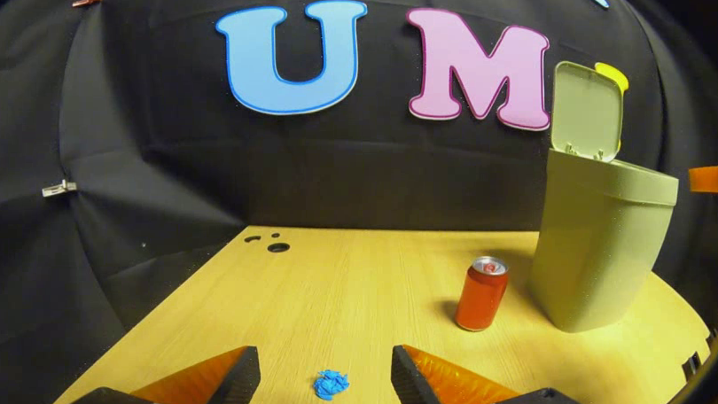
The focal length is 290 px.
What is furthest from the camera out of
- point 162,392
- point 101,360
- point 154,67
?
point 154,67

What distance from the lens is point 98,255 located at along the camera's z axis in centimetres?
46.9

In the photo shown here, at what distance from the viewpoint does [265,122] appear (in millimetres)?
592

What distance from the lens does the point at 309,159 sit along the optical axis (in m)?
0.63

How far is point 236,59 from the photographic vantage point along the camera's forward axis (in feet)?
1.72

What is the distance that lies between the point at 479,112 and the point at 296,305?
58.4 cm

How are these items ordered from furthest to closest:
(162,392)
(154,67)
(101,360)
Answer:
(154,67)
(101,360)
(162,392)

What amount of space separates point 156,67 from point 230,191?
17.27 inches

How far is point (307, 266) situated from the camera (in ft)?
1.82

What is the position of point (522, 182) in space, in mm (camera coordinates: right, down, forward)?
(415, -62, 632)

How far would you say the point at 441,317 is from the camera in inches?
16.00

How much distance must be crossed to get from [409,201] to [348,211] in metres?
0.15

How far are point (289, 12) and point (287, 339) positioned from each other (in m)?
0.73

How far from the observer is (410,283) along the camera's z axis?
0.50m

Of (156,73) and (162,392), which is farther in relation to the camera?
(156,73)

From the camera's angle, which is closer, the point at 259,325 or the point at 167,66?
the point at 259,325

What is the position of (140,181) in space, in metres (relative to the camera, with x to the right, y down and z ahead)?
(-0.566, -0.076, 0.581)

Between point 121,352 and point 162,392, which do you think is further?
point 121,352

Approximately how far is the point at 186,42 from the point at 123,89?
8.92 inches

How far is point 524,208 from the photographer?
0.66m

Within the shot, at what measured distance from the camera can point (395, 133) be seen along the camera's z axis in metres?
0.61

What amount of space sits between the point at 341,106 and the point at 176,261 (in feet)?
2.09

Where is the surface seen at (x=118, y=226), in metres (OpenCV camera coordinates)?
(-0.611, 0.058, 0.531)
